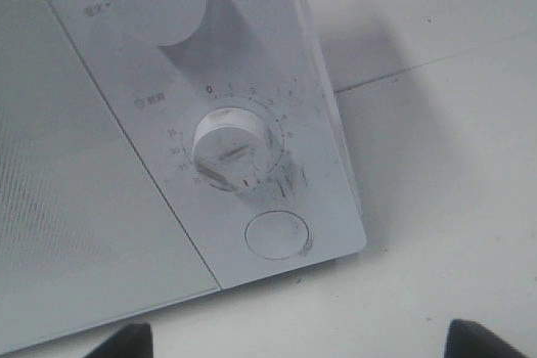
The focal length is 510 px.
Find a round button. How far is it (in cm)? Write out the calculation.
Position in the image: (278, 233)
Endpoints: (244, 235), (309, 235)
Size in pixels = 309 - 244 = 65 px
Actual size: about 3.6 cm
Depth = focal length * actual size / size in pixels = 510 * 3.6 / 65 = 28.2 cm
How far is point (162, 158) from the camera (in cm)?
25.1
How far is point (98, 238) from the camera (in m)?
0.282
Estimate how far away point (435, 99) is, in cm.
42.7
